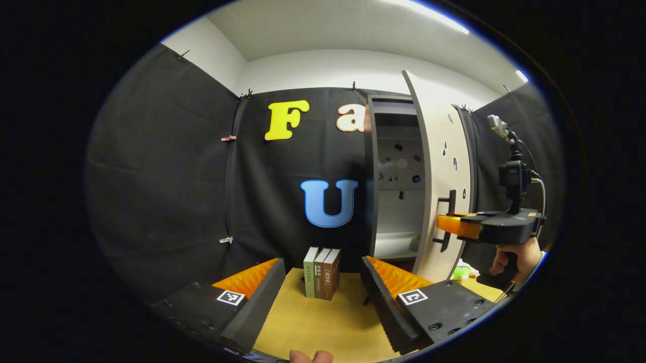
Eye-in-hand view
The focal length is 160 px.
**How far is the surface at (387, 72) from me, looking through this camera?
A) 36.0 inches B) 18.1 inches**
A

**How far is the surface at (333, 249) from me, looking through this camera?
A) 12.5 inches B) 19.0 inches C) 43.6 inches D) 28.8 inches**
D

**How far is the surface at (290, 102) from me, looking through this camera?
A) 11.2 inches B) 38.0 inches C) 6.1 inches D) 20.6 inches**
B

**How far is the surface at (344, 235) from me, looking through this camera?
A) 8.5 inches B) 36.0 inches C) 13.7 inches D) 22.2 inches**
B

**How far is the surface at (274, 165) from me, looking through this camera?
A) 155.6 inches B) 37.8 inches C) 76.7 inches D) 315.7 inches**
B

